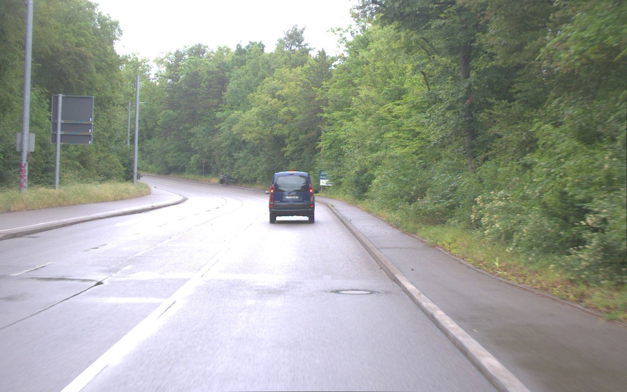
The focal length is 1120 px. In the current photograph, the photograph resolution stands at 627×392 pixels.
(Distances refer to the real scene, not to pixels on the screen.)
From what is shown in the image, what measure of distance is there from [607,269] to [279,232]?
60.2 feet

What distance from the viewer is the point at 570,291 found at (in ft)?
49.6

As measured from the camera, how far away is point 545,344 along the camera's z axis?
33.8 ft

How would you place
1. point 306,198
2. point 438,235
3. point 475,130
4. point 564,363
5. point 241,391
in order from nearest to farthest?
point 241,391
point 564,363
point 438,235
point 475,130
point 306,198

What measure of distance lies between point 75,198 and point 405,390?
143ft

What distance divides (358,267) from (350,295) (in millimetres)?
4824

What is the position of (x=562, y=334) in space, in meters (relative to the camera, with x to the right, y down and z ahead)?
(2.47, 1.39, 11.00)

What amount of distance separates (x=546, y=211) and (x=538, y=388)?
1019cm

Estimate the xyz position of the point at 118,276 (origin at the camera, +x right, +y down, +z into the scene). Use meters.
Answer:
(-3.16, 1.37, 18.29)

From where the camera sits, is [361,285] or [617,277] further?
[361,285]

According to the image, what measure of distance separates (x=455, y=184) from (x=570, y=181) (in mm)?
14081

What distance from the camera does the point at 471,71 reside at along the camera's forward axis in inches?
1231

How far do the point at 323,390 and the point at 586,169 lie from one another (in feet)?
34.1

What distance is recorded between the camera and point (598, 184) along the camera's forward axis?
1657 centimetres

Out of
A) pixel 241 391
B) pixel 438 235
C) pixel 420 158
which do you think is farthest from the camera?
pixel 420 158

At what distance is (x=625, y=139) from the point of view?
18.7m

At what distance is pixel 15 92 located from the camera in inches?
2092

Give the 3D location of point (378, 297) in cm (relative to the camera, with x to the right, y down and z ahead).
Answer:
(92, 142, 1527)

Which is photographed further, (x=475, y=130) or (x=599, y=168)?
(x=475, y=130)

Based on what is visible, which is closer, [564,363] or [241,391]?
[241,391]

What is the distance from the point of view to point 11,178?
153ft

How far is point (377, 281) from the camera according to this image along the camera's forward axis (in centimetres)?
1845

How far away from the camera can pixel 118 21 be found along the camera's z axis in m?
79.8
